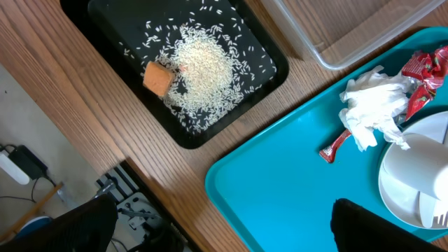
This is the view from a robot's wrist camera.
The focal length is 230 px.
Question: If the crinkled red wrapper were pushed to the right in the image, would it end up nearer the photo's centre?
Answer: No.

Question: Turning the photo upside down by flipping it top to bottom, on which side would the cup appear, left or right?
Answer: Right.

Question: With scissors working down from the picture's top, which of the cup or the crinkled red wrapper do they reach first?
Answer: The crinkled red wrapper.

